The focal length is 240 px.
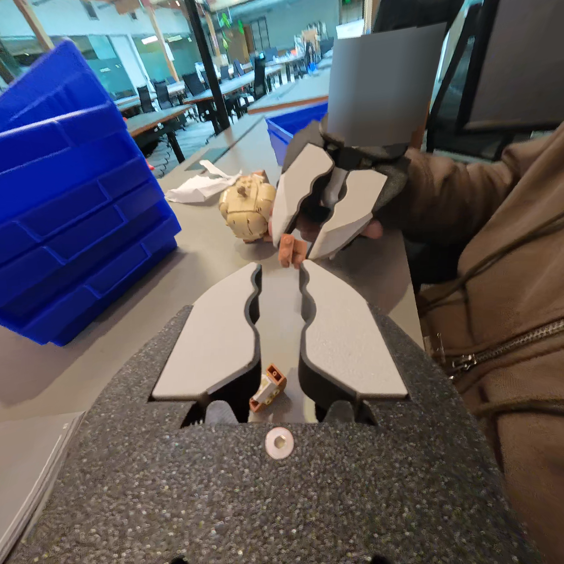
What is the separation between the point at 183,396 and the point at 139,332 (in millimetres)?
231

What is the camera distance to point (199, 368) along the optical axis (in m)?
0.070

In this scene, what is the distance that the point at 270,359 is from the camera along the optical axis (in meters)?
0.205

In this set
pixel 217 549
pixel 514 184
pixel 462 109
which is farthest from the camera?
pixel 462 109

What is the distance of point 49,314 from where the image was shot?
0.227 m

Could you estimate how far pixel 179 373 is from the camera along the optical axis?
0.223ft

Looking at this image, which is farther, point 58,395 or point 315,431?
point 58,395

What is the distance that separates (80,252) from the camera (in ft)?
0.778

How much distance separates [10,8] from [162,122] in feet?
19.078

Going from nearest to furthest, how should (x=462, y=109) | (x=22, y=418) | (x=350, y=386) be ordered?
(x=350, y=386), (x=22, y=418), (x=462, y=109)

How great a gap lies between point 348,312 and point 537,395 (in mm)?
119

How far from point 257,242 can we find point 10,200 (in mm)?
237

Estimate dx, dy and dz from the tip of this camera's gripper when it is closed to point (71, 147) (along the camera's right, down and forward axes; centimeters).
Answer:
(-19.1, -11.3, 7.2)

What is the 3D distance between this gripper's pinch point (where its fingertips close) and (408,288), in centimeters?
15.4

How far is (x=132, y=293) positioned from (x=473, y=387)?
359mm

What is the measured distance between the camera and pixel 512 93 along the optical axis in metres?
0.523

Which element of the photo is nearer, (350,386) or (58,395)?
(350,386)

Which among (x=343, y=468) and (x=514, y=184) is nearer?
(x=343, y=468)

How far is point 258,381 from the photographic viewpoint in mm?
77

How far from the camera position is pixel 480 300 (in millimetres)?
181

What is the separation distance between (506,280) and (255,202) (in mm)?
239

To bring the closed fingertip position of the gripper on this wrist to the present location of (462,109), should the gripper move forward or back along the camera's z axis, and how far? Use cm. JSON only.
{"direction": "forward", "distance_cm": 44.2}

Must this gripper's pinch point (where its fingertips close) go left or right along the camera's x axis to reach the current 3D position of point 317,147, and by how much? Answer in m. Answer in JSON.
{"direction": "right", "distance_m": 0.029}

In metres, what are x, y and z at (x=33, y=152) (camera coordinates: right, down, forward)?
(-0.207, -0.107, 0.197)

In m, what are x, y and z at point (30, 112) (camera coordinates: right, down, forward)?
(-0.319, -0.215, 0.301)

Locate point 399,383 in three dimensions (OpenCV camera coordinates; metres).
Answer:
(0.032, 0.028, 0.065)

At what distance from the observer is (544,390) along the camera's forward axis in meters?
0.121
